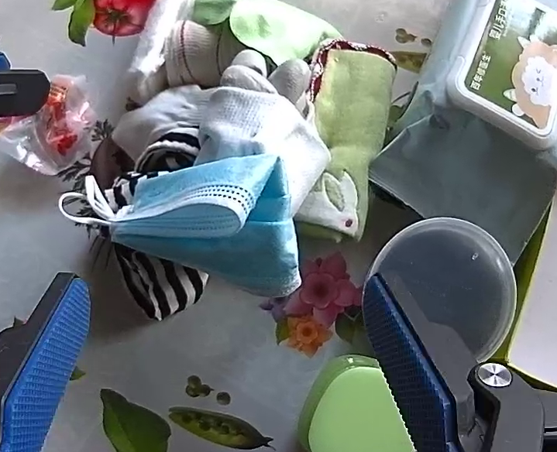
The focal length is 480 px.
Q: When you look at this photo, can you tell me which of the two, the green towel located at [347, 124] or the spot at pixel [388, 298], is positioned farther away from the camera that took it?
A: The green towel located at [347, 124].
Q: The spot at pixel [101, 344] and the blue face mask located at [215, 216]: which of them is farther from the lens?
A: The spot at pixel [101, 344].
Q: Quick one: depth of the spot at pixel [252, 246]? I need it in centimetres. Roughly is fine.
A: 18 cm.
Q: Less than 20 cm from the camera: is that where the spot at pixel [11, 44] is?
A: No.
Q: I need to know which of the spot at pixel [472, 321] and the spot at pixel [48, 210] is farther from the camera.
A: The spot at pixel [48, 210].
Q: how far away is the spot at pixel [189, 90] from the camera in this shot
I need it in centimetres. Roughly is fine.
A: 26 cm.
